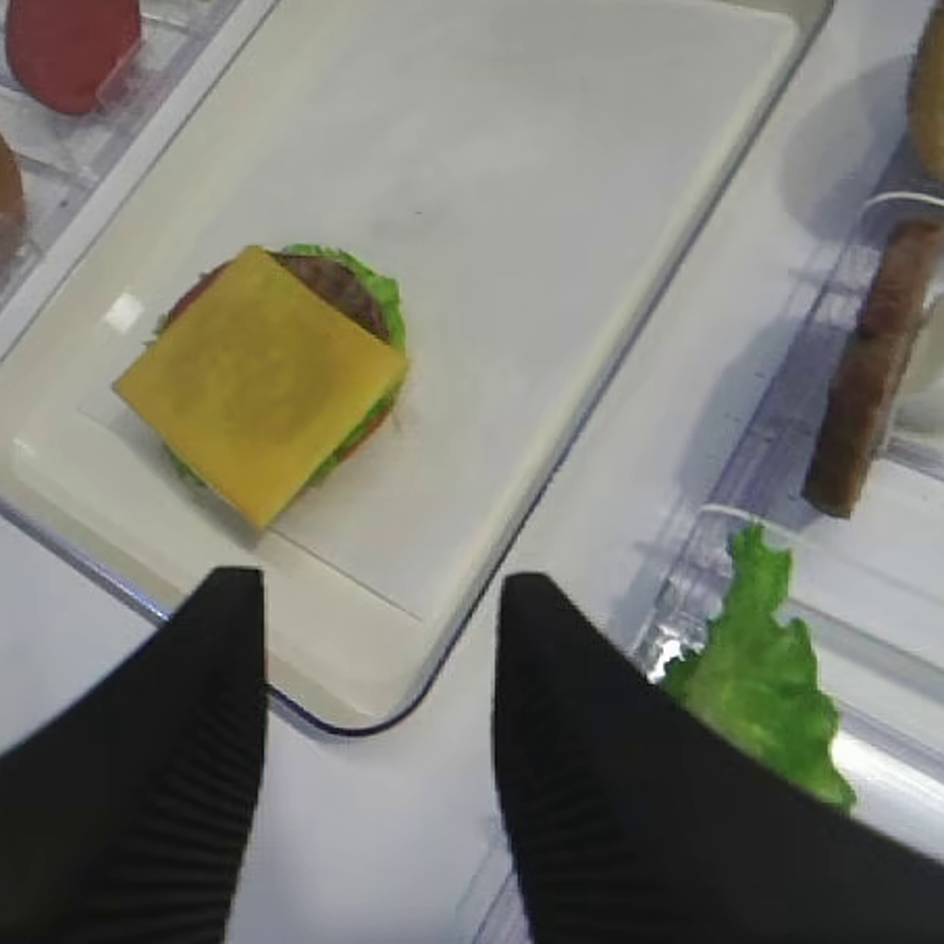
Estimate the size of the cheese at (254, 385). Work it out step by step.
True size ≈ 8.1 cm
Edges: (184, 463), (327, 306)
Size in the image = √((327 − 184)² + (463 − 306)²) = 212 px
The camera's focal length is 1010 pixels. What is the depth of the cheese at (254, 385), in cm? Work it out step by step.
Depth = focal length × true size ÷ size in the image = 1010 × 8.1 ÷ 212 = 38.6 cm
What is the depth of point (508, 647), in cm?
11.0
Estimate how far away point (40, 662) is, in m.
0.42
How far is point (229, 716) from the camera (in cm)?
9.8
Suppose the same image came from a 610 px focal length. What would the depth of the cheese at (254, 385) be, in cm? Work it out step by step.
Depth = focal length × true size ÷ size in the image = 610 × 8.1 ÷ 212 = 23.3 cm
